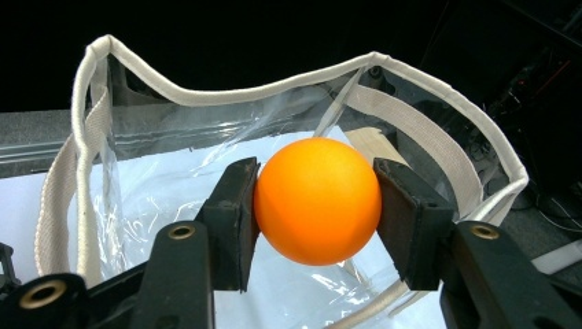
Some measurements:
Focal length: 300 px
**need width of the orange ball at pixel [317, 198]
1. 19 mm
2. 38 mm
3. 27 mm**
2. 38 mm

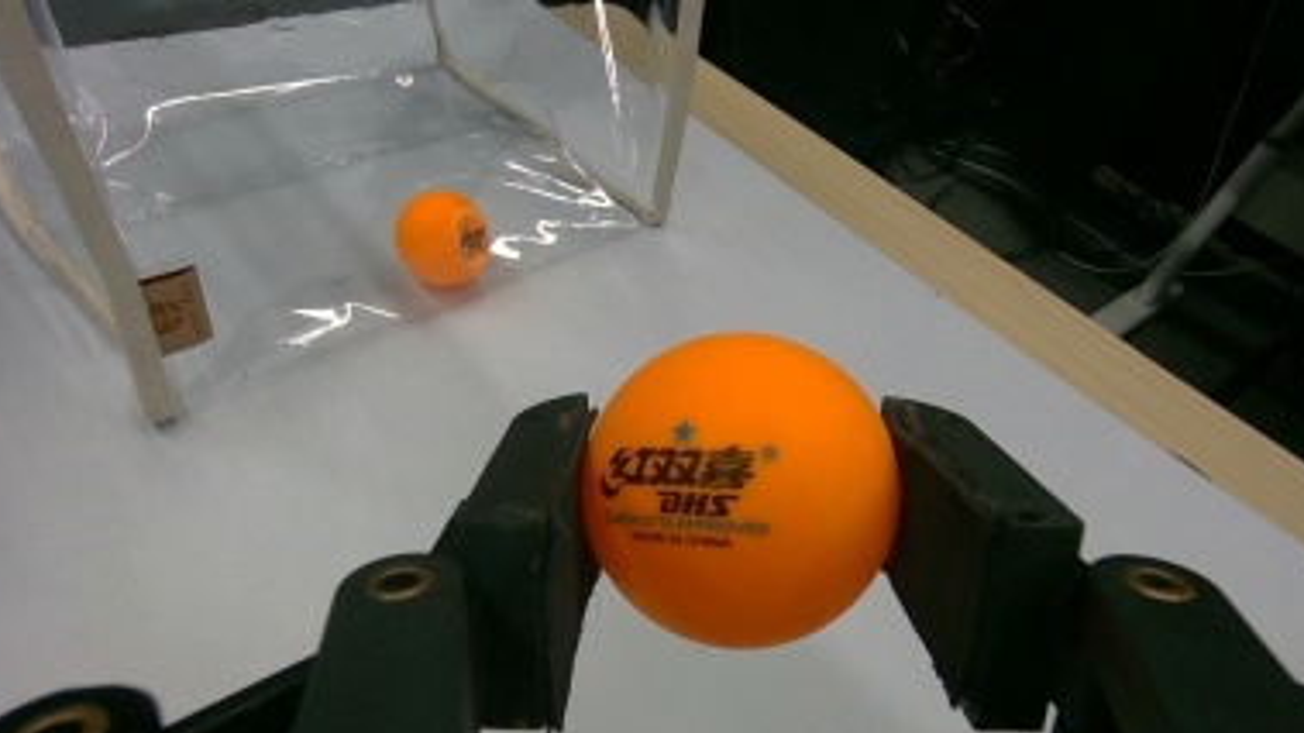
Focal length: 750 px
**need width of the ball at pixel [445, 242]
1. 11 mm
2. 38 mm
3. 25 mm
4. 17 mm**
2. 38 mm

